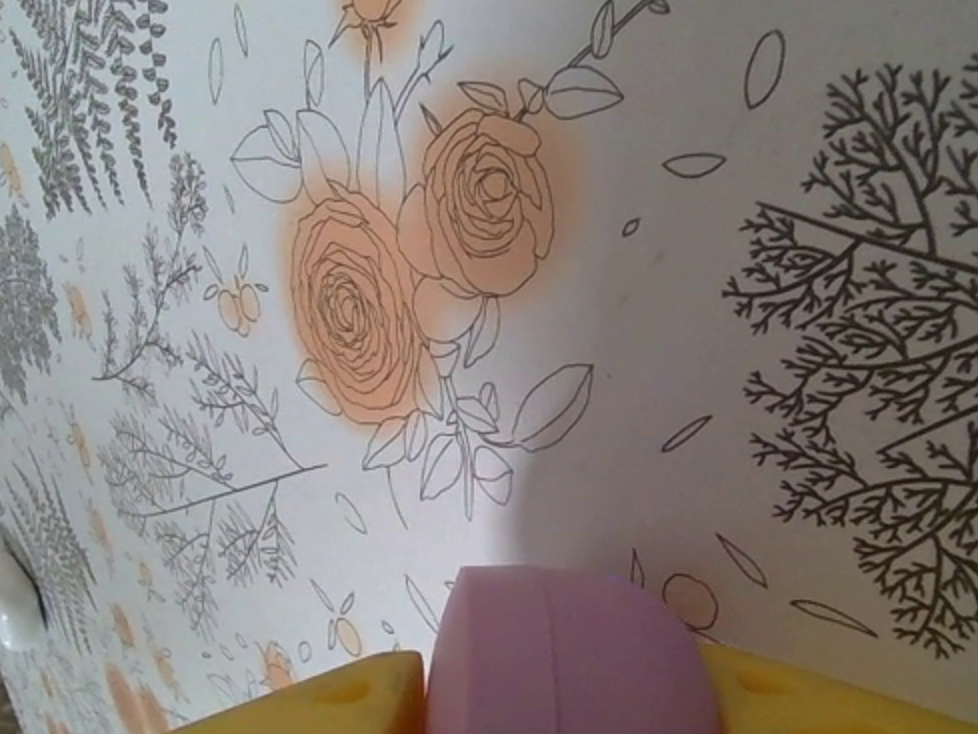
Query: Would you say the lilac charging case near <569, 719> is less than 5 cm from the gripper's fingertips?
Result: Yes
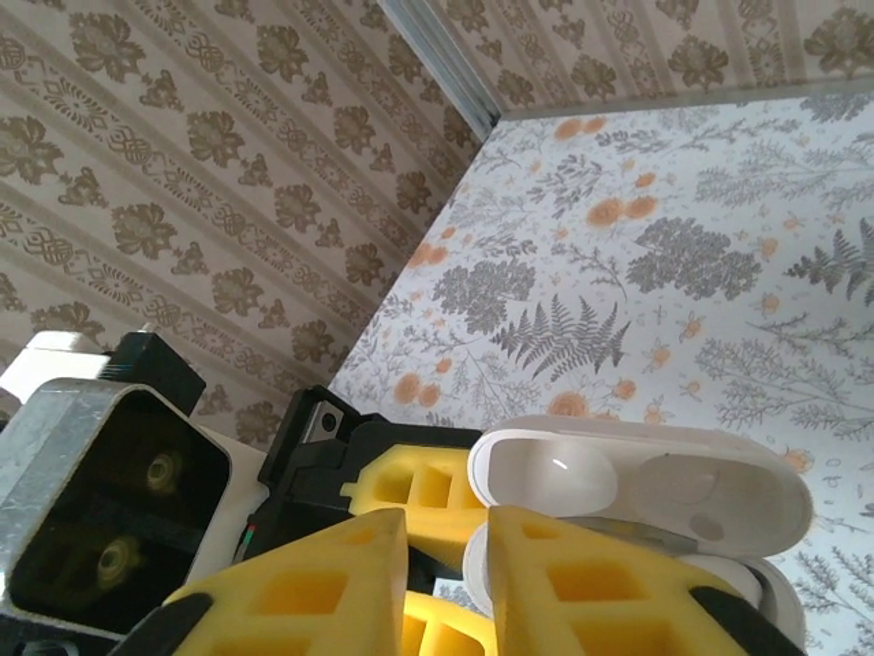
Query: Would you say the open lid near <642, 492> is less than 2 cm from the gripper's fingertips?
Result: No
